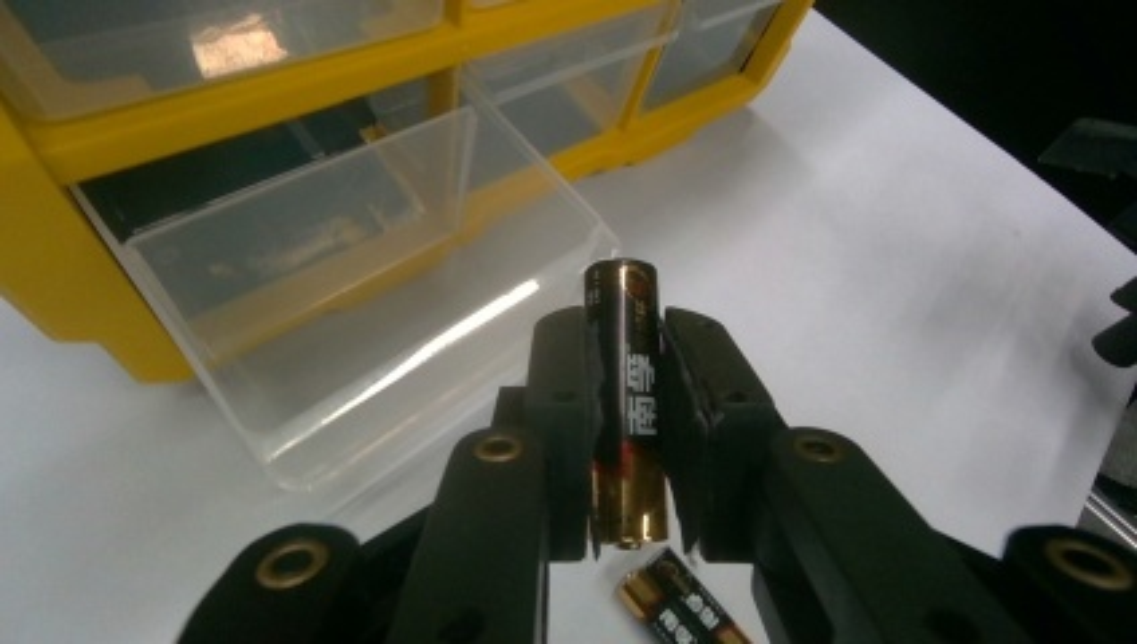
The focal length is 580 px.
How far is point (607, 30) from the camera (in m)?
0.242
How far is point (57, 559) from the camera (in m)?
0.193
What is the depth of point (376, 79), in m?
0.182
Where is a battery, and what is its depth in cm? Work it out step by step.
Position in the image: (620, 293)
Edge pixels: (620, 258), (631, 548)
Span in the image = √((631 - 620)² + (548 - 258)²) = 290 px
Physical span ≈ 4.5 cm
Depth = focal length × physical span / span in the image = 580 × 4.5 / 290 = 9.0 cm
